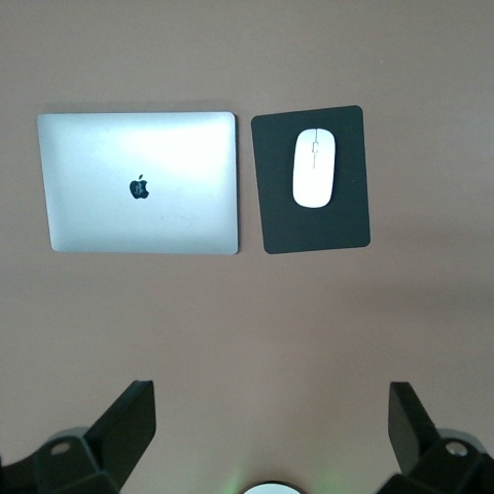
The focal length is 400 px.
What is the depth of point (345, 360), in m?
0.654
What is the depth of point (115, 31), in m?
0.574
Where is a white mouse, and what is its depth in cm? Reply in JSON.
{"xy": [315, 144], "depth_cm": 57.9}
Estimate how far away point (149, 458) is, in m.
0.712
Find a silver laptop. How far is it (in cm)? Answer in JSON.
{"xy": [139, 182], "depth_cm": 60.7}
